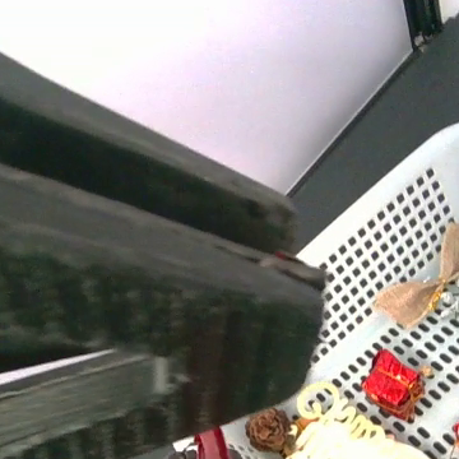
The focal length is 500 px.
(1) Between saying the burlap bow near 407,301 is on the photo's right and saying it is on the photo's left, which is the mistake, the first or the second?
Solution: the second
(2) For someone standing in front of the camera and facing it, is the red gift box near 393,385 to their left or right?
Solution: left
